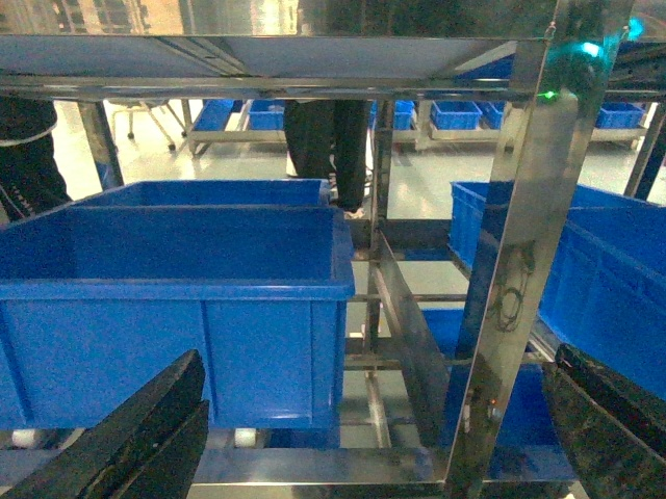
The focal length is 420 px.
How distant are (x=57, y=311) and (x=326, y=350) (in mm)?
250

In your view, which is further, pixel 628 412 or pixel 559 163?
pixel 559 163

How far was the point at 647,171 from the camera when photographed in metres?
1.01

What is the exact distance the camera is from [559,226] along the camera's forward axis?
0.858ft

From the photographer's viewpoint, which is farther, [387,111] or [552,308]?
[387,111]

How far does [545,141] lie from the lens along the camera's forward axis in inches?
9.28

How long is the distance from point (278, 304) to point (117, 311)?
0.15 metres

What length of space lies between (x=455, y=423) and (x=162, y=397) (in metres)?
0.33

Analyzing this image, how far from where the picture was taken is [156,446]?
0.253 feet

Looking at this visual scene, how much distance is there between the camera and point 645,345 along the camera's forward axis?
17.13 inches

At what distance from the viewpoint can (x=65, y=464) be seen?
0.224 ft

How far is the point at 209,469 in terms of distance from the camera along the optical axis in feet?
1.33

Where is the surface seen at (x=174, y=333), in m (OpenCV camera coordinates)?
(-0.159, 0.069, 0.396)

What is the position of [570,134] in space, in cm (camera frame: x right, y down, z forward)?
(12.6, -7.0, 23.1)

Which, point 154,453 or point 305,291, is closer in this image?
point 154,453

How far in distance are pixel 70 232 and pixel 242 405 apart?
1.572 feet

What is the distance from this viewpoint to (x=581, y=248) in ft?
1.75
